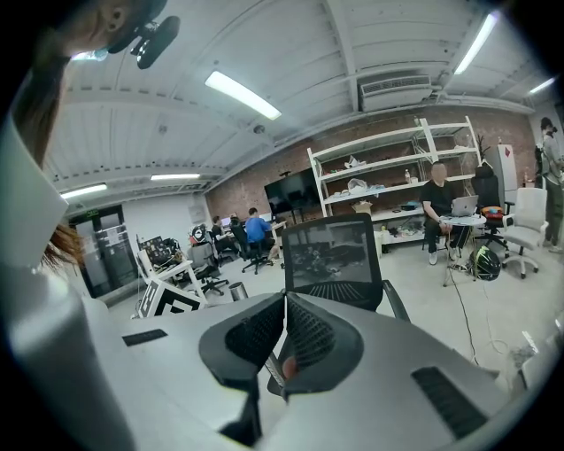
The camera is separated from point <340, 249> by sixty-six centimetres.
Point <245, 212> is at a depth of four hundred thirty-nine centimetres.
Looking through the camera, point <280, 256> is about three hundred twenty-four centimetres away.
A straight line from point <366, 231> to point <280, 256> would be two hundred seventy-eight centimetres long.
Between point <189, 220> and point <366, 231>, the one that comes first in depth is point <366, 231>.
